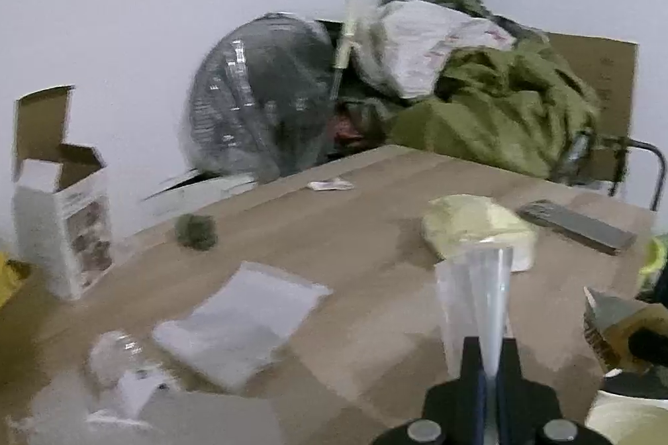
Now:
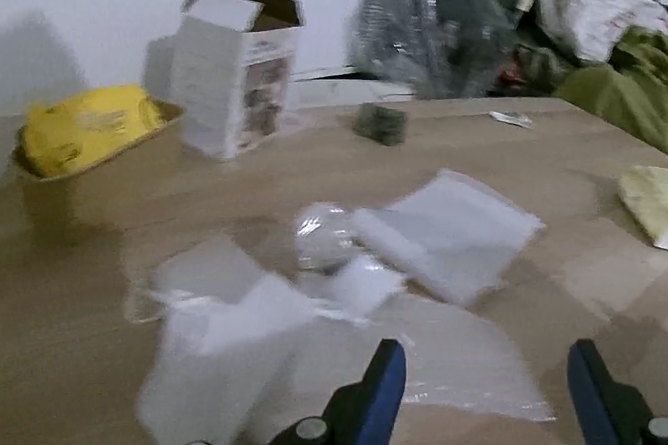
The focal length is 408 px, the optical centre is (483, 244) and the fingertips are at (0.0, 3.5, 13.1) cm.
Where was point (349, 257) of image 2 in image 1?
[121, 373]
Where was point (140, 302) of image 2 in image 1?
[12, 431]
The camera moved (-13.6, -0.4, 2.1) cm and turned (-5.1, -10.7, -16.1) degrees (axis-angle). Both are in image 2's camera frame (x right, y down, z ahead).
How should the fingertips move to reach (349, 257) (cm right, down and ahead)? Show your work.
In image 1: (121, 373)
Lens distortion: too large to triangulate
Estimated depth ~ 19.5 cm
Right of the camera ~ -6.6 cm
Down from the camera ~ 0.7 cm
From the fingertips = (right, down, depth) - fingertips = (-6.6, 0.7, 19.5) - (0.0, 3.5, 13.1) = (-6.6, -2.8, 6.4) cm
Between the fingers? no
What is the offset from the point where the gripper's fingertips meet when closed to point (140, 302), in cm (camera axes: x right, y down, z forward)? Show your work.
In image 1: (12, 431)
Lens distortion: too large to triangulate
Estimated depth ~ 17.7 cm
Right of the camera ~ -20.4 cm
Down from the camera ~ 3.4 cm
From the fingertips = (right, down, depth) - fingertips = (-20.4, 3.4, 17.7) - (0.0, 3.5, 13.1) = (-20.4, -0.1, 4.6) cm
Between the fingers? no
